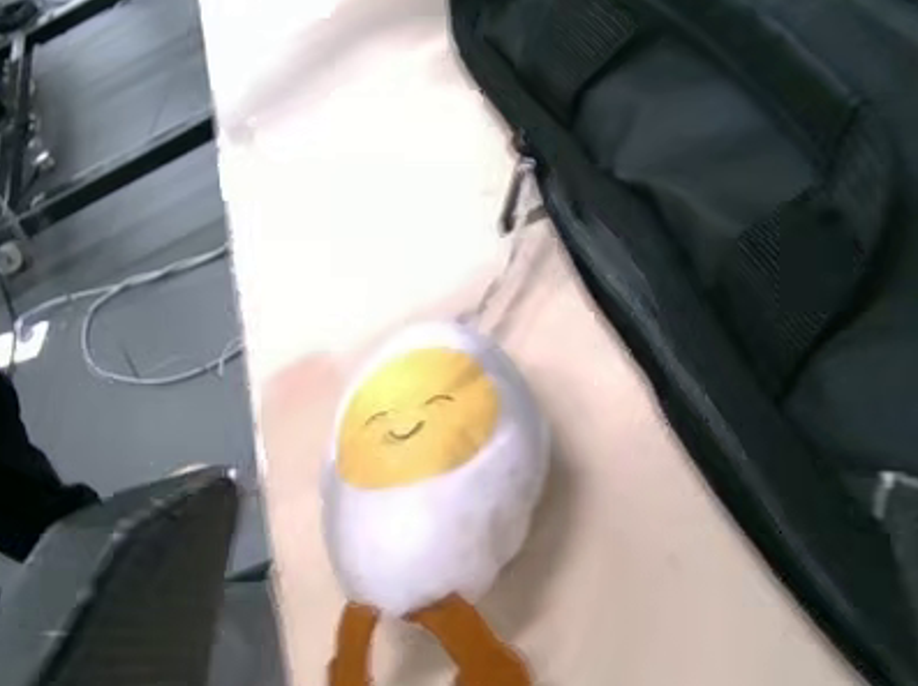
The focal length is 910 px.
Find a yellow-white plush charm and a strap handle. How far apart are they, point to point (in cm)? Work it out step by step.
Yellow-white plush charm: at (440, 456), depth ≈ 22.9 cm
Strap handle: at (794, 266), depth ≈ 20.4 cm
Difference across the image ≈ 9.2 cm
Depth difference = 22.9 − 20.4 = 2.5 cm
Straight-line distance = √(difference across the image² + depth difference²) = √(9.2² + 2.5²) = 9.5 cm
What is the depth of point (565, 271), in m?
0.302
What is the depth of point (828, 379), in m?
0.201
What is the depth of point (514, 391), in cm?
23.9
